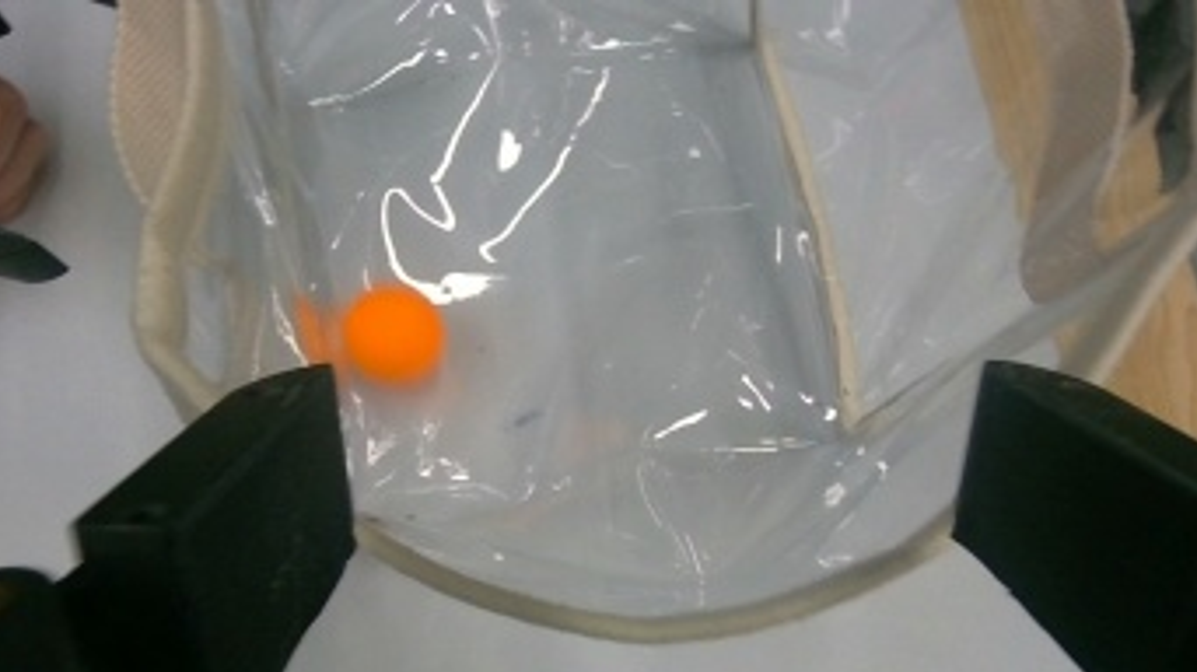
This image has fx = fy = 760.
Going by the picture, should the orange ball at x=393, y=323 be shifted left or right to make it more off-centre?
Answer:
left
Which border of the frame, right or left, lies furthest from the orange ball?
Answer:
right
